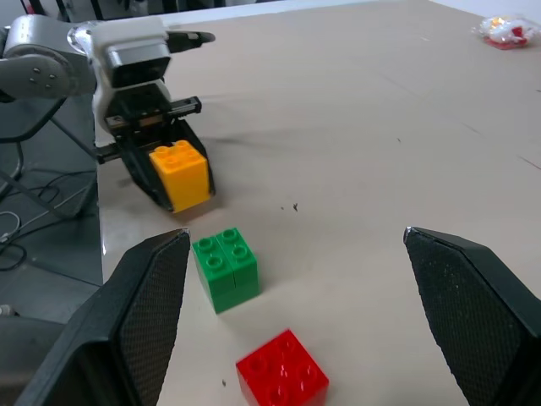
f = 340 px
> With one ping from a sonar on the camera, would it pick up the echo off the red cube at pixel (279,375) before the one off the yellow cube at pixel (179,164)?
Yes.
> If you convert top-origin pixel y to y-up coordinates using y' = height - y, which has the smaller y', the yellow cube at pixel (179,164) or the red cube at pixel (279,375)?
The red cube.
> Calling sorted(objects, key=lambda o: o.y) on pixel coordinates with y pointing down, which is last, the yellow cube at pixel (179,164) or the red cube at pixel (279,375)?
The red cube.
> From the camera's view, which side of the yellow cube at pixel (179,164) faces away from the red cube at pixel (279,375), left or right, so a sideways reach there won't hit the red cube at pixel (279,375)?
Left.
> If the photo is rotated 180 degrees, on which side of the red cube at pixel (279,375) does the yellow cube at pixel (179,164) appear, right or left?
Right.
